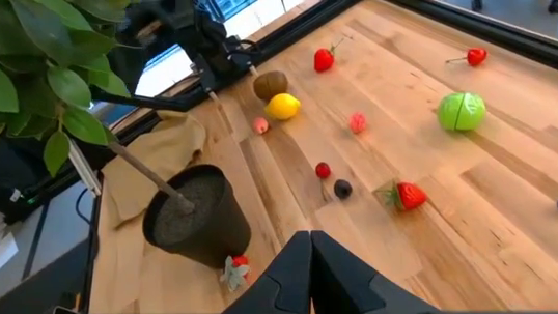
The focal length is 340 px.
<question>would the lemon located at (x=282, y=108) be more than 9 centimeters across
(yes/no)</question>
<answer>no</answer>
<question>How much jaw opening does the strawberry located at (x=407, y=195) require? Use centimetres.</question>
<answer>3.4 centimeters</answer>
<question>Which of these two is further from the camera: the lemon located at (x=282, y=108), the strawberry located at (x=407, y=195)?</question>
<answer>the lemon</answer>
